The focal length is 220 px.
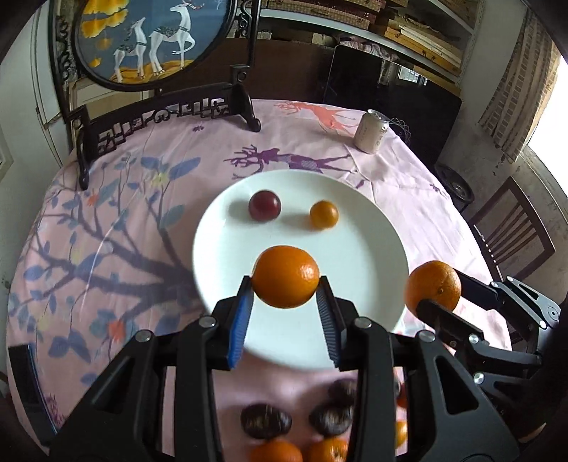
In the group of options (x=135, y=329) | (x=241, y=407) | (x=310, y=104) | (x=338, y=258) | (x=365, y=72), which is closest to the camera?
(x=241, y=407)

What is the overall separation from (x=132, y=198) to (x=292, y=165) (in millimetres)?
269

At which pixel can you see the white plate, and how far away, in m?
(372, 249), 0.278 m

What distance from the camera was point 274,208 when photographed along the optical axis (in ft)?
0.857

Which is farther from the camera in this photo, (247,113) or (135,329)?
(247,113)

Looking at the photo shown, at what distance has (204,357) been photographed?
0.198 ft

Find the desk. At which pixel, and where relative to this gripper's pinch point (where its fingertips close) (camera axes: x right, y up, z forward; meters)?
(106,213), offset (-0.270, 0.053, 0.120)

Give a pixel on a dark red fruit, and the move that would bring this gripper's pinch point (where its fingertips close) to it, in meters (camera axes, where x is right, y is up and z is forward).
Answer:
(264, 205), offset (-0.023, 0.058, 0.126)

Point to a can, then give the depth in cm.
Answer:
(371,132), 41.0 cm

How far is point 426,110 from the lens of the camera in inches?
39.24

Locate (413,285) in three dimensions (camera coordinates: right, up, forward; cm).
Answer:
(9.2, -4.2, 13.2)

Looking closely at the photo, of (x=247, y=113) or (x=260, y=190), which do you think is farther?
(x=247, y=113)

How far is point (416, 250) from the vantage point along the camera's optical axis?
29.7 cm

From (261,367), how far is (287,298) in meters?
0.129

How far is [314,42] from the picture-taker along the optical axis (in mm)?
837

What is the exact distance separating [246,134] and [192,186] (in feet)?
0.594

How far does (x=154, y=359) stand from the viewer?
0.191 feet

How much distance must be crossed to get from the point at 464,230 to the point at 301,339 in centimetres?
40.0

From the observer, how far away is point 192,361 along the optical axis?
5.6 centimetres

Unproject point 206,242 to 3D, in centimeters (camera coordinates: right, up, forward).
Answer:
(-8.3, -1.8, 22.4)

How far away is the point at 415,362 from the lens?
0.057 m
